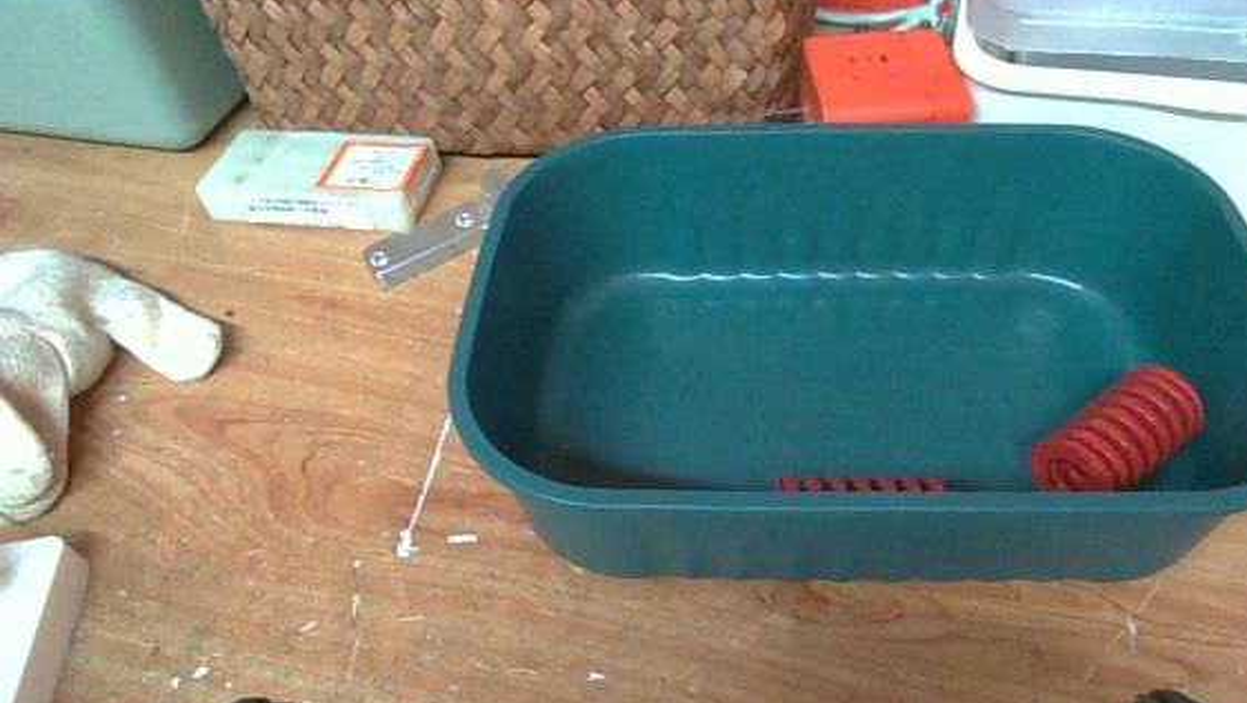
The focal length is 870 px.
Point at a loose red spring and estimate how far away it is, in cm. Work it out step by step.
Position in the image: (1119, 426)
Edges: (1088, 402), (1148, 477)
Apparent size = √((1148 - 1088)² + (477 - 402)²) = 96 px
Actual size ≈ 3.0 cm
Distance = focal length × actual size / apparent size = 870 × 3.0 / 96 = 27.2 cm
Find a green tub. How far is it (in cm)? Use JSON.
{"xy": [890, 523], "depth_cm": 22.1}
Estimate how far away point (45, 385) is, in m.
0.304
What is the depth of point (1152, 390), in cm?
27.9
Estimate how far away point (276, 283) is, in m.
0.367
